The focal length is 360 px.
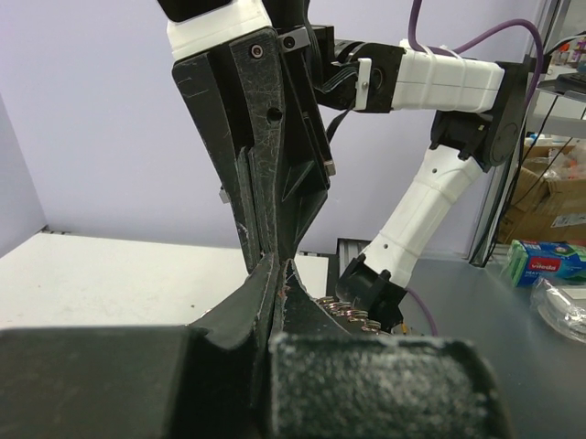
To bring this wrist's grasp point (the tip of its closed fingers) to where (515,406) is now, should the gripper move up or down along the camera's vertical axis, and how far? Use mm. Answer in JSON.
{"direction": "down", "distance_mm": 231}

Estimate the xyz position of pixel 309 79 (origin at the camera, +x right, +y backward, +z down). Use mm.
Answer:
(11, -209, -84)

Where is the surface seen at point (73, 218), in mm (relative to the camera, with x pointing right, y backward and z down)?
(-542, -890, -14)

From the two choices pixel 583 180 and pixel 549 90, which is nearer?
pixel 549 90

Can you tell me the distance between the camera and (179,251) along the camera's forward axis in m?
0.798

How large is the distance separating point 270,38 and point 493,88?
0.335 meters

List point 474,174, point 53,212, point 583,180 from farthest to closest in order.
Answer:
point 53,212 > point 583,180 > point 474,174

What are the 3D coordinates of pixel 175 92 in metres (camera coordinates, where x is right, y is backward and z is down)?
(-0.231, -0.715, -0.261)

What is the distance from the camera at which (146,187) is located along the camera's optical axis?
2.707 feet

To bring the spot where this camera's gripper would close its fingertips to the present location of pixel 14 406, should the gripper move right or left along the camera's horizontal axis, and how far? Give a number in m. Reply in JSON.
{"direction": "left", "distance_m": 0.018}

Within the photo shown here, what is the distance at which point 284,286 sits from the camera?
0.108 m

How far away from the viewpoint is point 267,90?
181mm

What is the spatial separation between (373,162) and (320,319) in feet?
2.277

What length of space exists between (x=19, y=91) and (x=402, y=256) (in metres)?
0.833

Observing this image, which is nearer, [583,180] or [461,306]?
[461,306]

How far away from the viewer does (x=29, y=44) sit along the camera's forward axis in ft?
2.297

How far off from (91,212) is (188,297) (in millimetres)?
401

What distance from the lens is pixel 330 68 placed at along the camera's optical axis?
0.283m

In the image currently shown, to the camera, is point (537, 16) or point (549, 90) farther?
point (537, 16)

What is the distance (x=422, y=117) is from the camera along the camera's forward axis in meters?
0.688

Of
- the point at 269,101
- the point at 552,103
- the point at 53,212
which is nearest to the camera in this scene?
the point at 269,101

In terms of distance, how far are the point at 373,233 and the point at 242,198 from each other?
0.677 m

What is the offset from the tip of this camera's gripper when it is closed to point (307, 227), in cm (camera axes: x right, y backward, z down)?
(1.4, -5.5, -1.5)

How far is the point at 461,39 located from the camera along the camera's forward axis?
2.027 ft

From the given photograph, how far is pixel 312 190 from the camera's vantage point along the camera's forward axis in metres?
0.217

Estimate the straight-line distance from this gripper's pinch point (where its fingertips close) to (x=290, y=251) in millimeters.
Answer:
36

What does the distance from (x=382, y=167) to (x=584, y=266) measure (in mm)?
411
